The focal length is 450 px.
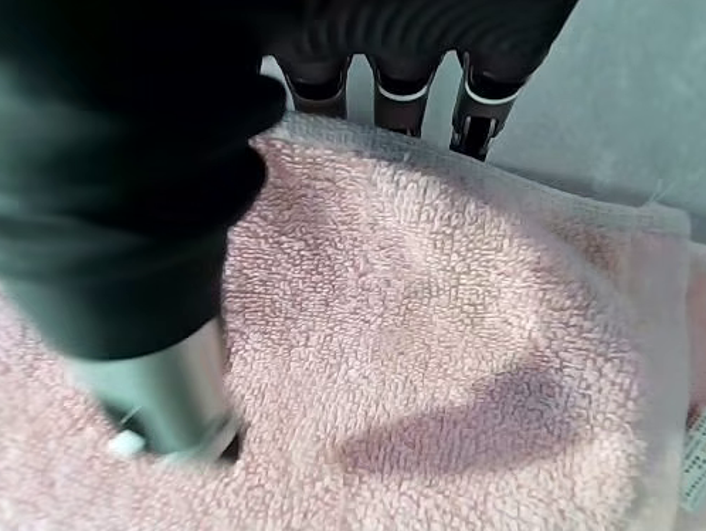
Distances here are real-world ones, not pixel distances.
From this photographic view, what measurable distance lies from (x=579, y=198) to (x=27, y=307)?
13.7cm

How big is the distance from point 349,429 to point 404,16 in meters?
0.091

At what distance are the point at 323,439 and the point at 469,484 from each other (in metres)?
0.040

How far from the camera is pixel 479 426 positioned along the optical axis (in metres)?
0.112

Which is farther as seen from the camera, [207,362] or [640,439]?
[640,439]

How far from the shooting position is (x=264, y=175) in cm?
7.3

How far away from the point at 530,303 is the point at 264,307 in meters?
0.068

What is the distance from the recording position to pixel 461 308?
0.113 m

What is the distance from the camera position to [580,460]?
0.110m

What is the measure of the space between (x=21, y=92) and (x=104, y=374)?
3.8 centimetres

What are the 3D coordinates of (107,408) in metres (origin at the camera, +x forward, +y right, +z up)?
(0.070, -0.039, -0.023)

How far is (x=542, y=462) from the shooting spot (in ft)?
0.359

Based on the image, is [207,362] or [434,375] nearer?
[207,362]

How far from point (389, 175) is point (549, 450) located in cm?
8.0

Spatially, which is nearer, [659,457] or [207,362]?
[207,362]

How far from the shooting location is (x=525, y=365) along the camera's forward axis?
0.108m

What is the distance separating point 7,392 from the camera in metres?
0.110

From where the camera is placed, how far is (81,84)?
45mm

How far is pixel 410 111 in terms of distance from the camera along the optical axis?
4.64 inches

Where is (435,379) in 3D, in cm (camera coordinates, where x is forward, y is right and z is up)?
(11.7, 2.2, -3.0)

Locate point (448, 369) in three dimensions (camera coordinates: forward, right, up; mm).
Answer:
(116, 25, -27)
